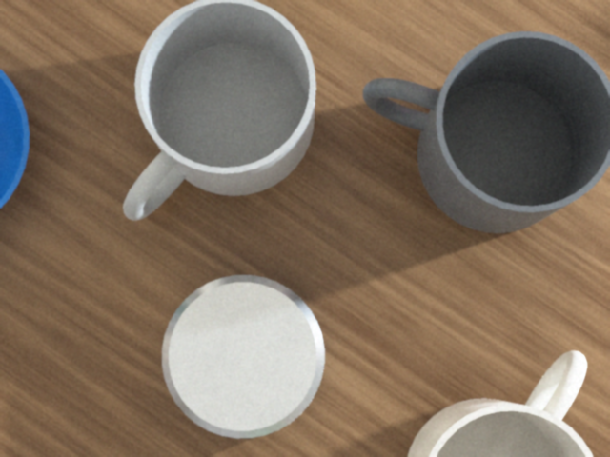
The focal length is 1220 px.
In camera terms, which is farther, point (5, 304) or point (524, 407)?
point (5, 304)

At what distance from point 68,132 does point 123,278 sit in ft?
0.29

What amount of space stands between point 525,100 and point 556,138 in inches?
1.07

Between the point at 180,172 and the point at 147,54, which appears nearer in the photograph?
the point at 147,54

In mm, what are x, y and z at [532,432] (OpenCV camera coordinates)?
(123, 110, 661)

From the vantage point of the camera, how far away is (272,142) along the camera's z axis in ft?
2.22

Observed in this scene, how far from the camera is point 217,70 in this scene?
0.68 m

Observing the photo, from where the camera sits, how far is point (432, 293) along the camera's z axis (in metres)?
0.67

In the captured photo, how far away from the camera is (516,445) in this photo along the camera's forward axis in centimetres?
66.1

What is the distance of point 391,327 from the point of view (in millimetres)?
671

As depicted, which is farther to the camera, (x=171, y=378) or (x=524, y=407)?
(x=171, y=378)

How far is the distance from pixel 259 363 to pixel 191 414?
4.4cm

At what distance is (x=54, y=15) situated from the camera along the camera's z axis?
2.262ft

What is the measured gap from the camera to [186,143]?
678mm

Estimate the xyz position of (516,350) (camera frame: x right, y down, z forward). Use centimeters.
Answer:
(11.6, 6.7, 67.0)

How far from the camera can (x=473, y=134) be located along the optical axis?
67.9 cm

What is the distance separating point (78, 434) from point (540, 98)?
31.4 cm

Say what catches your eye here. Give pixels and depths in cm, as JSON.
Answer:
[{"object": "mug", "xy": [222, 101], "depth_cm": 68.0}]
